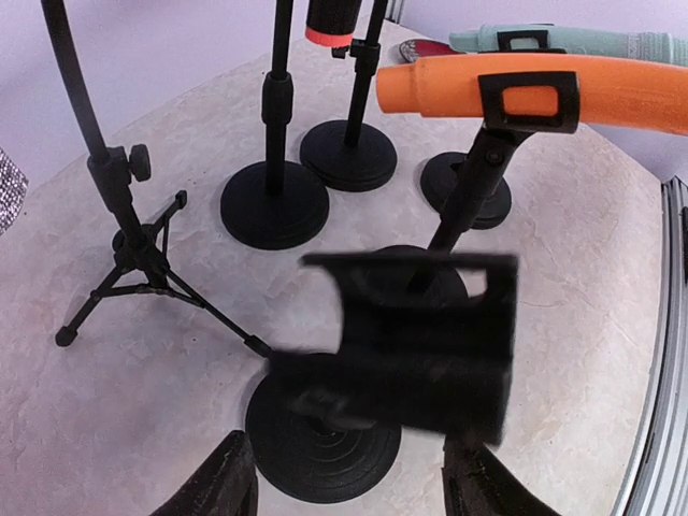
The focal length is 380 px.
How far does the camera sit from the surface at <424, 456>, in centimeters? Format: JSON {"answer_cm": 26.3}
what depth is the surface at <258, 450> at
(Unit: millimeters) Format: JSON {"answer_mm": 242}
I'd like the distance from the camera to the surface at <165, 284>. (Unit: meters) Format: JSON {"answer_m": 0.292}
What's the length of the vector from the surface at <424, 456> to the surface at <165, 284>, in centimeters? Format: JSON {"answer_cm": 25.0}
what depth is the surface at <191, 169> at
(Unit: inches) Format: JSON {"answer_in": 15.5}
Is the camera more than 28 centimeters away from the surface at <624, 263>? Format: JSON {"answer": true}
